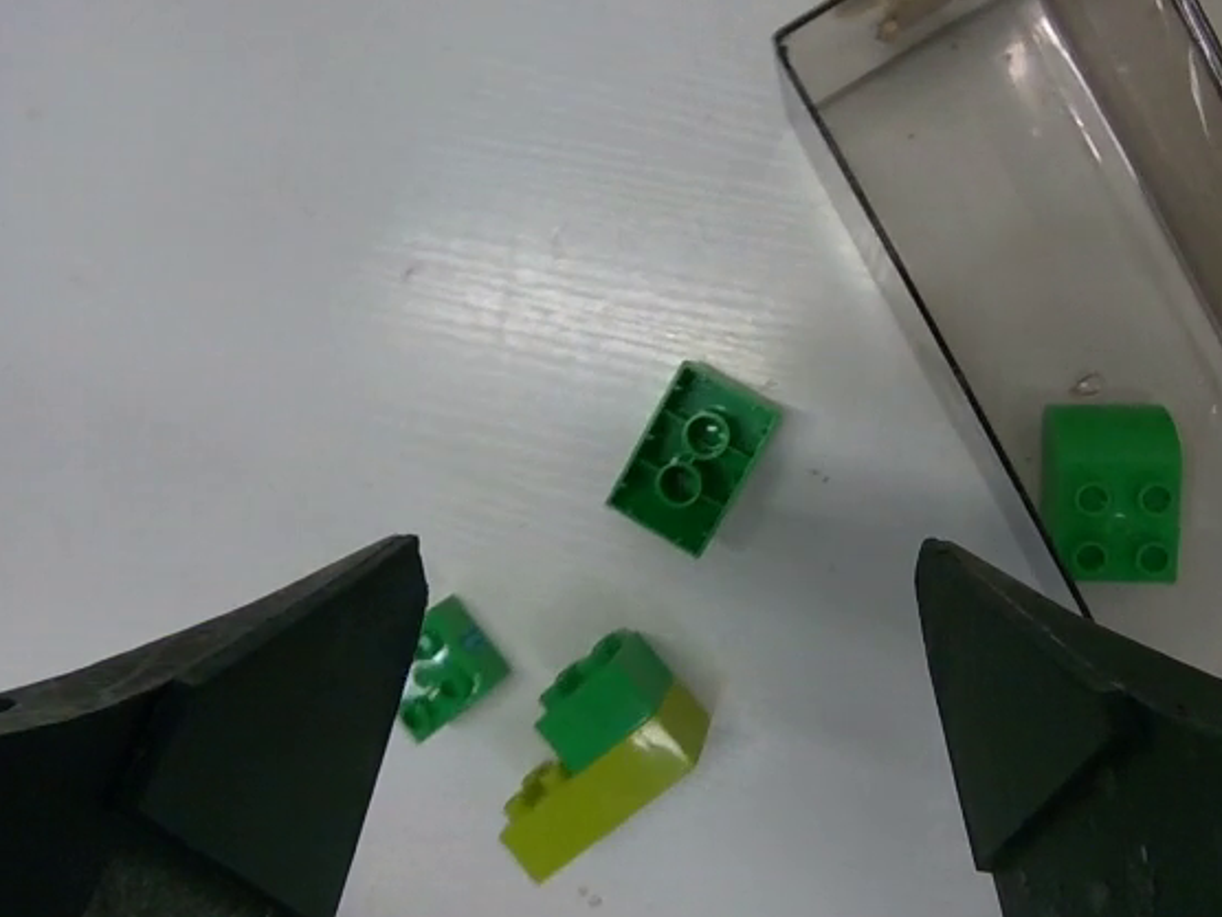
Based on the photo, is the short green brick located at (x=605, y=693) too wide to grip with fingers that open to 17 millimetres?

yes

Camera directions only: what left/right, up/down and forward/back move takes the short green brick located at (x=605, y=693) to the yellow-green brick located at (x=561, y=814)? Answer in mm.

13 millimetres left, then 36 millimetres down, then 4 millimetres forward

